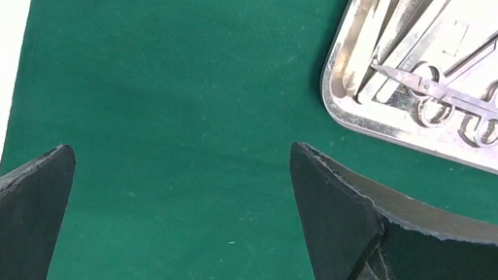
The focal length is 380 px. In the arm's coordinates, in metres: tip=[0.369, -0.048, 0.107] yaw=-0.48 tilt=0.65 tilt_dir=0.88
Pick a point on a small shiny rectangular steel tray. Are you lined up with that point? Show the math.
Small shiny rectangular steel tray: at (426, 15)
Going straight down, the gripper lands at: (164, 96)
Offset right in the picture ≈ 0.178 m
Offset up in the picture ≈ 0.051 m
Picture right, in the arm's axes = (cos(yaw), sin(yaw)) = (cos(-0.48), sin(-0.48)) = (0.887, -0.462)
Picture up, in the arm's axes = (-sin(yaw), cos(yaw)) = (0.462, 0.887)
Move = offset right × picture right + offset up × picture up = 0.178 × (0.887, -0.462) + 0.051 × (0.462, 0.887) = (0.181, -0.037) m
Goal = tip + move = (0.369, -0.048) + (0.181, -0.037) = (0.550, -0.085) m
Distance to move = √(0.181² + (-0.037)²) = 0.185 m
Lined up (within 0.02 m)? 0.185 ≥ 0.02, so no
